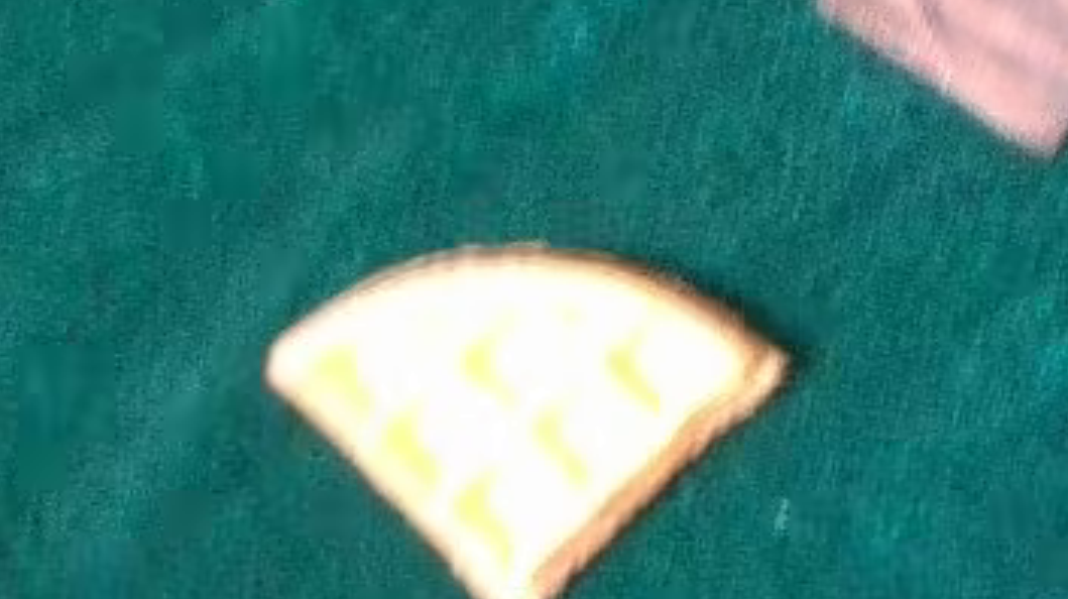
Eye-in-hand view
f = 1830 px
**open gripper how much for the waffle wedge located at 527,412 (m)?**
0.078

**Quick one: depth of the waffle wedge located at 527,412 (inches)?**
16.3

